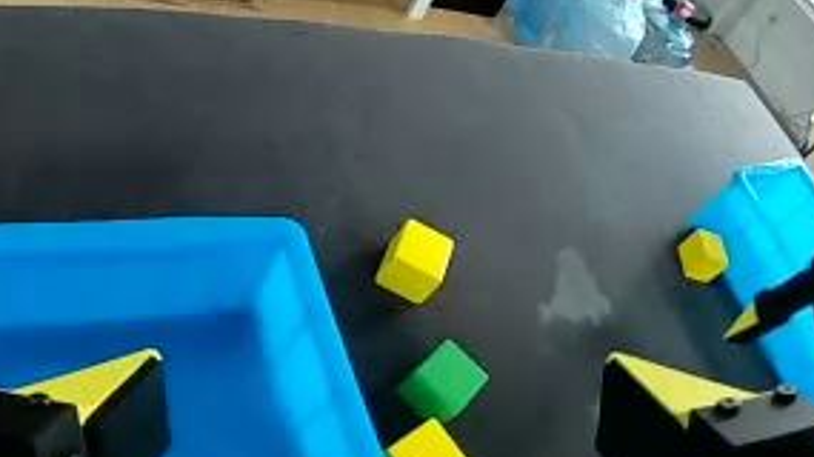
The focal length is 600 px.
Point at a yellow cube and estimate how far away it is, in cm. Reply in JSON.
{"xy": [415, 267], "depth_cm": 31.7}
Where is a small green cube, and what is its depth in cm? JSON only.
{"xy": [446, 381], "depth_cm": 27.8}
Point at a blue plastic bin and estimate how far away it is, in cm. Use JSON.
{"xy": [758, 224], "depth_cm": 43.1}
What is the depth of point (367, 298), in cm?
32.6
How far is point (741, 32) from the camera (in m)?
2.944
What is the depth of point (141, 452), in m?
0.091
